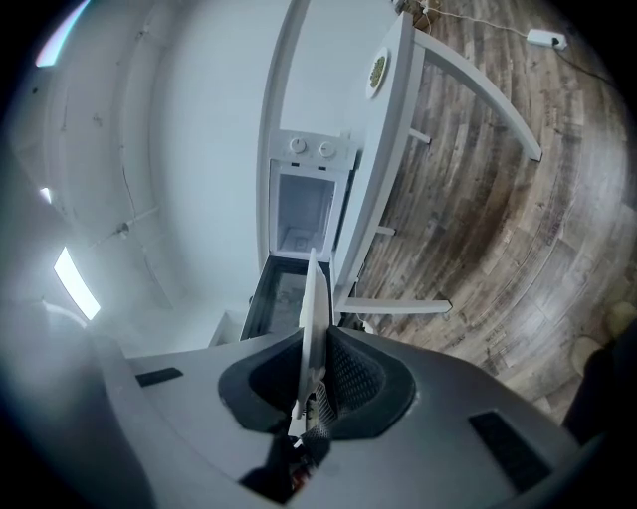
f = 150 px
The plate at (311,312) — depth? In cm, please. 10.4cm
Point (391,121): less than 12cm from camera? no
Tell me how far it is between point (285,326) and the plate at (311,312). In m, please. 0.322m
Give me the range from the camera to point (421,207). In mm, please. 1044mm
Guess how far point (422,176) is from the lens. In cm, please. 101.9cm
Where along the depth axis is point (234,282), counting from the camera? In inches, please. 88.9in
